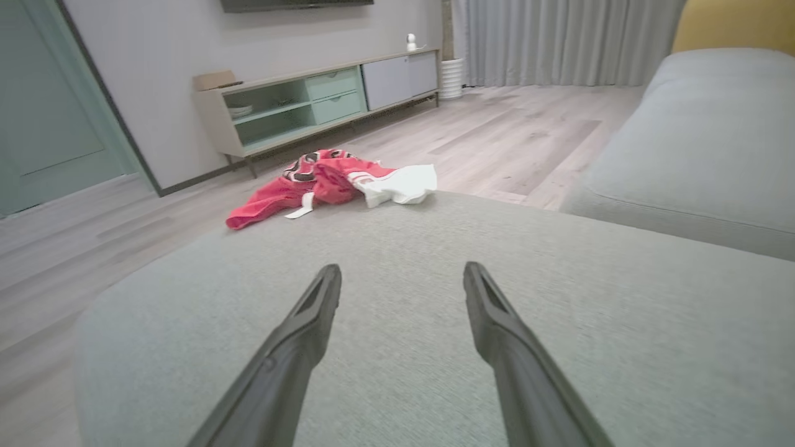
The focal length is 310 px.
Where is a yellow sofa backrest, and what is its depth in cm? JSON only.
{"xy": [722, 23], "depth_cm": 168.3}
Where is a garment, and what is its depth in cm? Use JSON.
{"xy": [330, 174], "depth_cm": 44.2}
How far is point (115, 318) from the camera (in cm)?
33.8
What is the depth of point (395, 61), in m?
2.356
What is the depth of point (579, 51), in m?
2.860
